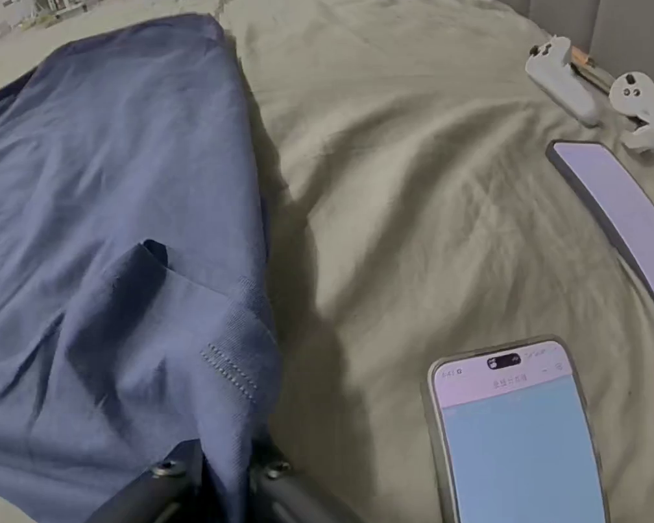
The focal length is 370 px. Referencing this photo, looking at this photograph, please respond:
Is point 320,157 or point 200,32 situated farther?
point 200,32

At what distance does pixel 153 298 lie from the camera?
0.468 ft

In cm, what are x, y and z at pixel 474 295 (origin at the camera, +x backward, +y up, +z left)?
(-16.6, -1.4, -7.0)

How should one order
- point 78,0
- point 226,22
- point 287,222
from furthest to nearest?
point 78,0, point 226,22, point 287,222

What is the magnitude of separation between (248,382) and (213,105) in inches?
8.00

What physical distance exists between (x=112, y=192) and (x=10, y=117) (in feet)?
0.764

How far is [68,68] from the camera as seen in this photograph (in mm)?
305

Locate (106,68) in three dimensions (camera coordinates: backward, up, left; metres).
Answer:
(-0.305, 0.212, 0.216)

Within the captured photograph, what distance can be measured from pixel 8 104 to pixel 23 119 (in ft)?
0.247

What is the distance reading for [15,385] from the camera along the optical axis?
0.368ft

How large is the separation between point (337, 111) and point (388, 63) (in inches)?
4.64

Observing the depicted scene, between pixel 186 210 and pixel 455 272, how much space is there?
0.135 meters

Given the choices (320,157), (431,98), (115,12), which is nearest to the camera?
(320,157)

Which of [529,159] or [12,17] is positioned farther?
[12,17]

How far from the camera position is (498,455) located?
0.119m

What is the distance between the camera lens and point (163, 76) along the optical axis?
274 millimetres

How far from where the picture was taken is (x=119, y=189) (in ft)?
0.624

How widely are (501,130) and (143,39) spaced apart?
1.194 feet

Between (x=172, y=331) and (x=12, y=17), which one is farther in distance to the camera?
(x=12, y=17)

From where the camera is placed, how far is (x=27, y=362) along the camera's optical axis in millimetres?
119

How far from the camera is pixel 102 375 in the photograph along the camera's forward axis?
12.0cm

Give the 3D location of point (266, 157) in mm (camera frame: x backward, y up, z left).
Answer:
(-221, 64, 35)

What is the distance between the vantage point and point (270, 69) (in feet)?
1.022
